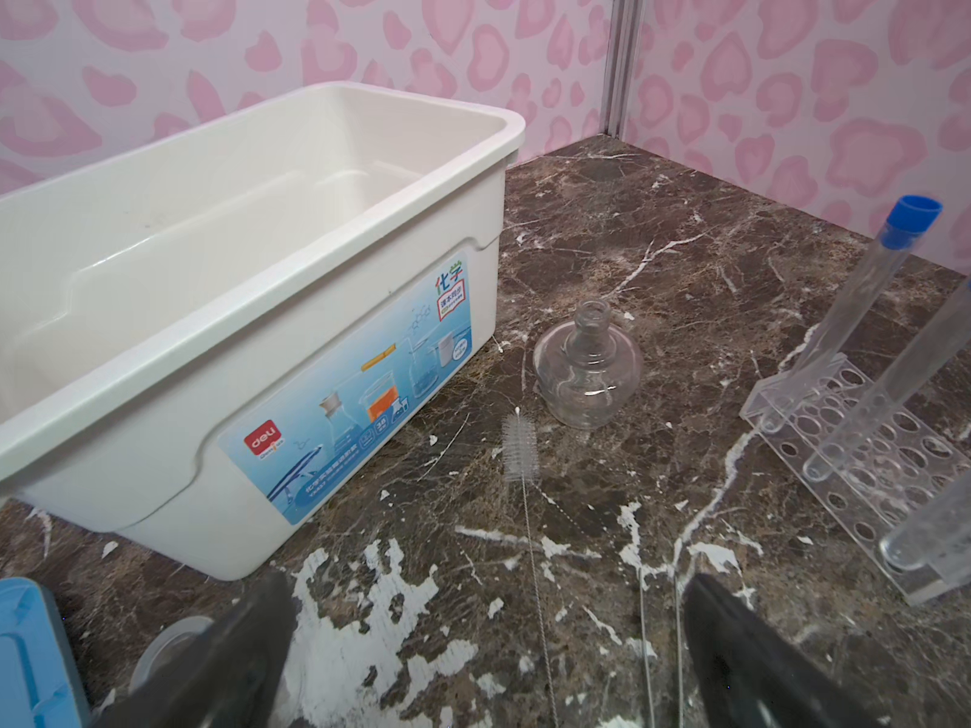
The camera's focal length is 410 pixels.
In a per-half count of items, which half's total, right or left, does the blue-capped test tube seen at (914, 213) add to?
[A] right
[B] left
A
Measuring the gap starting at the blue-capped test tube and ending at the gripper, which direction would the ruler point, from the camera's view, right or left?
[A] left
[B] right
A
